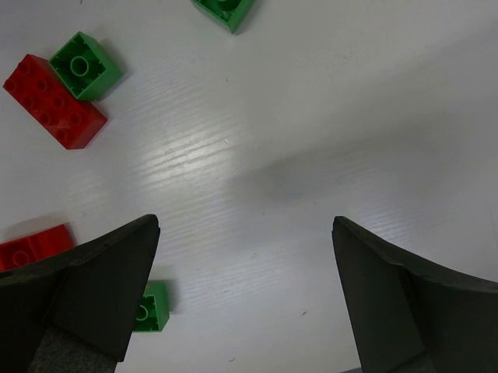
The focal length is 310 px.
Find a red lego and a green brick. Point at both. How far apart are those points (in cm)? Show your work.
Red lego: pixel (73, 120), depth ≈ 21.4 cm
Green brick: pixel (82, 64), depth ≈ 21.0 cm
Difference in the image plane ≈ 4.0 cm
Depth difference = 21.4 − 21.0 = 0.4 cm
Total distance = √(difference in the image plane² + depth difference²) = √(4.0² + 0.4²) = 4.0 cm
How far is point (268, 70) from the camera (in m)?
0.21
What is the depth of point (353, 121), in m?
0.22
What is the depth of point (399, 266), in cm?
8.4
